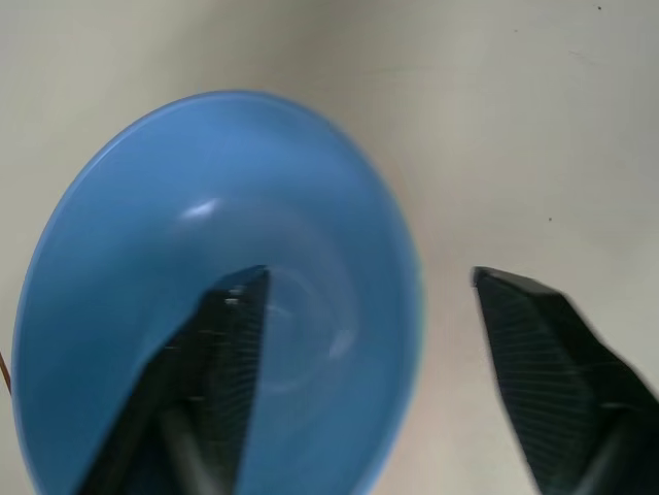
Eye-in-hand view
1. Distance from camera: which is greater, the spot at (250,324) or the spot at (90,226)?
spot at (90,226)
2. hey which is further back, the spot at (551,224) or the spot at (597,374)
spot at (551,224)
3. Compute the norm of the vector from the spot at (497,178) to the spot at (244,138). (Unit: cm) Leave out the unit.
9.1
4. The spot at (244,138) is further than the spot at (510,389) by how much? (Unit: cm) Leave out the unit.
5.2
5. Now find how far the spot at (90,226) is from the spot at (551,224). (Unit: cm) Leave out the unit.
16.3
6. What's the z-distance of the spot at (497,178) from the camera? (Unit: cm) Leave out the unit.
14.7
